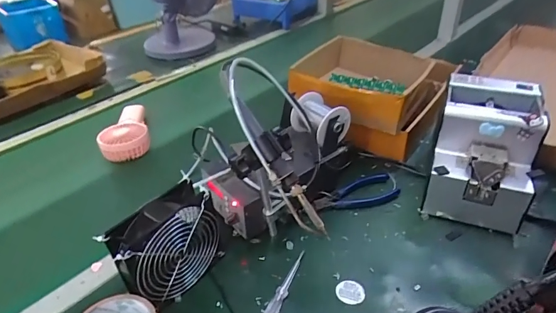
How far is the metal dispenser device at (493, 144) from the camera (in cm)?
56.5
